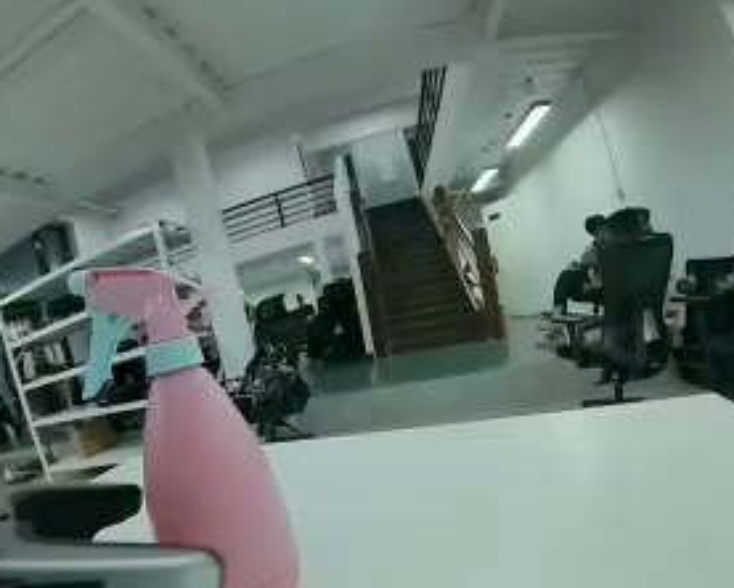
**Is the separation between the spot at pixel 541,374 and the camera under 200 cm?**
no

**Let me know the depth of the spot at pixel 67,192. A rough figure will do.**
It's roughly 305 cm from the lens.

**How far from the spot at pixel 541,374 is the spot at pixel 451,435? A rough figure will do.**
Best guess: 294 cm.

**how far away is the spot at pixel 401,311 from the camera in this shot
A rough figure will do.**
Close to 492 cm.

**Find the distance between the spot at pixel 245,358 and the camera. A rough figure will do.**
Roughly 293 cm.

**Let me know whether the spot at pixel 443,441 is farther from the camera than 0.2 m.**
yes

